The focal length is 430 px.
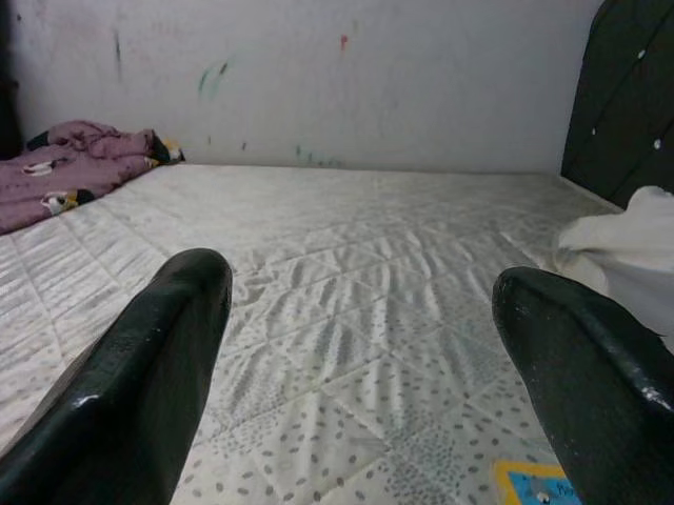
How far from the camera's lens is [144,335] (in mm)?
64

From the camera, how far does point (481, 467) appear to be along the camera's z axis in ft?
1.125

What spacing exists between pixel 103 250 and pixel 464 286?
24.22 inches

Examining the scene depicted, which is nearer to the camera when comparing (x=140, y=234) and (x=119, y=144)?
(x=140, y=234)

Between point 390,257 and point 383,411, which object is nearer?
point 383,411

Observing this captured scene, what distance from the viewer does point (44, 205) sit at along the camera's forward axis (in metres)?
0.918

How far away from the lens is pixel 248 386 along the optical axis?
1.396 ft

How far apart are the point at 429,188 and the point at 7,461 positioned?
46.85 inches

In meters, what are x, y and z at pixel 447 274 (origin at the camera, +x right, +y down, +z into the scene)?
(0.171, 0.035, 0.678)

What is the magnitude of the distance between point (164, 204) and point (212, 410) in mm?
728

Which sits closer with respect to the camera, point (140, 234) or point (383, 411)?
point (383, 411)

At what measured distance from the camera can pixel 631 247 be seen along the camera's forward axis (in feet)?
1.659

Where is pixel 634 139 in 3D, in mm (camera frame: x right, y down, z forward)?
(676, -259, 965)

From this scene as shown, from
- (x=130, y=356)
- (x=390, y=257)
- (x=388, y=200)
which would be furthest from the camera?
(x=388, y=200)

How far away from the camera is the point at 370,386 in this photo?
428 millimetres

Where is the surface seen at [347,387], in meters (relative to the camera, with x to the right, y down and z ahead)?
(0.007, 0.137, 0.426)

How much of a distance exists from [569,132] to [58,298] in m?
1.361

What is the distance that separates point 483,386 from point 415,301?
0.596 ft

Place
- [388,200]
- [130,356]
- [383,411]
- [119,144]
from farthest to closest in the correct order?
[119,144], [388,200], [383,411], [130,356]

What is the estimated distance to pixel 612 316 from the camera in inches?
2.77

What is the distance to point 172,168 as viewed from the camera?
1373mm

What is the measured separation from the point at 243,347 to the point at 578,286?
17.47 inches

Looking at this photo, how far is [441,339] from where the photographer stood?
508mm
